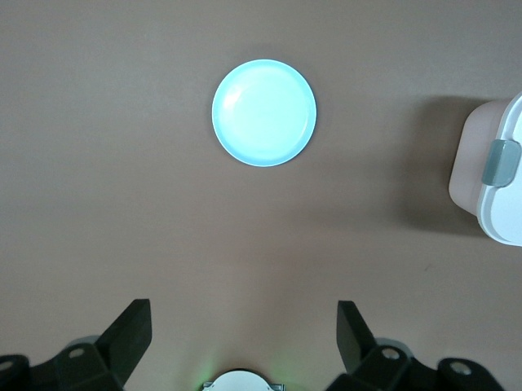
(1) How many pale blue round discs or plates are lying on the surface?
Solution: One
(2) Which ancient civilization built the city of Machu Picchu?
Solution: The Inca civilization built Machu Picchu.
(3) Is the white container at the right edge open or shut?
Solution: Shut
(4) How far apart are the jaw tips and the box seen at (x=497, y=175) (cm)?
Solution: About 44.7 cm
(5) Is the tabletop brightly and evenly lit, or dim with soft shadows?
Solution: Dim with soft shadows
